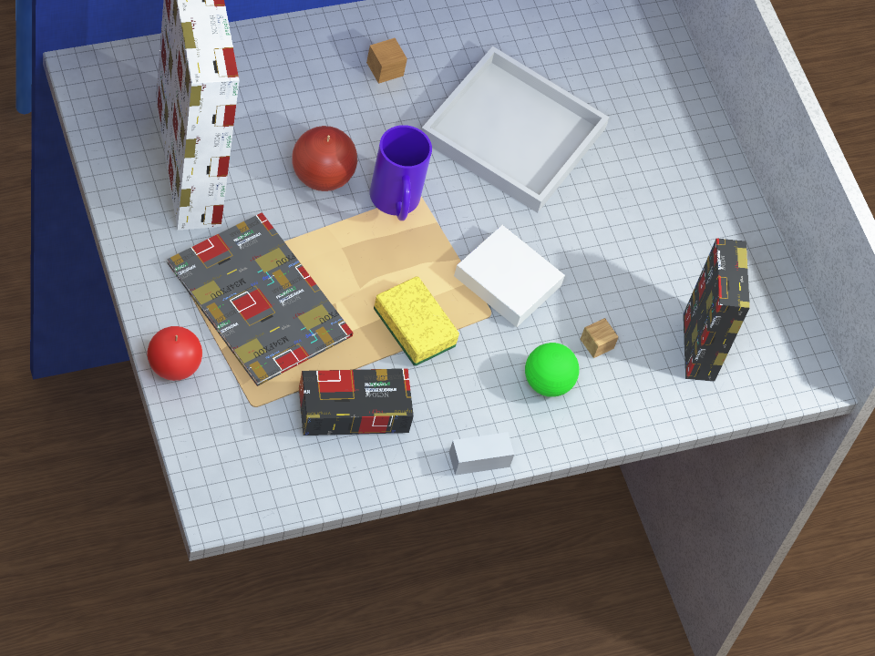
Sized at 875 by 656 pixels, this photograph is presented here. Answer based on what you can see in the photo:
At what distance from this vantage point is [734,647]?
3.811 meters

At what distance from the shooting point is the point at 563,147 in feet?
10.528

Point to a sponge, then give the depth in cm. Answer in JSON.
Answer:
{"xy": [416, 321], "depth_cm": 299.8}

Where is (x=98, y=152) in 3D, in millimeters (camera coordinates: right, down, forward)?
(-430, -223, 3102)

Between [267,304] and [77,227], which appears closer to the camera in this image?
[267,304]

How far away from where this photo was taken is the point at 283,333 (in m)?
2.986

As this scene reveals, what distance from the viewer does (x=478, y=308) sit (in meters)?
3.058

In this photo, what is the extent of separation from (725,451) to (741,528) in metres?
0.114

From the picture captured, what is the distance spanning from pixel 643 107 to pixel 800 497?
1.865ft

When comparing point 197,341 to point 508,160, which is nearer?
point 197,341

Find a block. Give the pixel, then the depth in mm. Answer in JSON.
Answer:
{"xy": [386, 60], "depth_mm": 3198}

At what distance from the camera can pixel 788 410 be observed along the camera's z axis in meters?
3.049

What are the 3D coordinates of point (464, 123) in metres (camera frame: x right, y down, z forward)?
(0.035, -0.269, 3.206)

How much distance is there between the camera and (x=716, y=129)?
326.5 cm

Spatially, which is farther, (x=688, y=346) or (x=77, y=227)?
(x=77, y=227)

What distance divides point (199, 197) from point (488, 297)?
0.380 meters

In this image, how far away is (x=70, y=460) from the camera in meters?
3.814

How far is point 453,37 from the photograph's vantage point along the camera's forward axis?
129.22 inches

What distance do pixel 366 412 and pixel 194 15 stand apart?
51.0 cm
